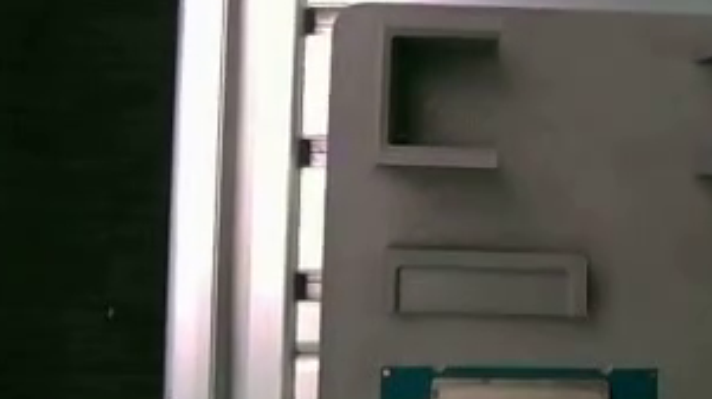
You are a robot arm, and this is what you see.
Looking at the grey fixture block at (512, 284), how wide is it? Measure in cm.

~1.8 cm

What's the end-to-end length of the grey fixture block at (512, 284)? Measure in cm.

~5.4 cm

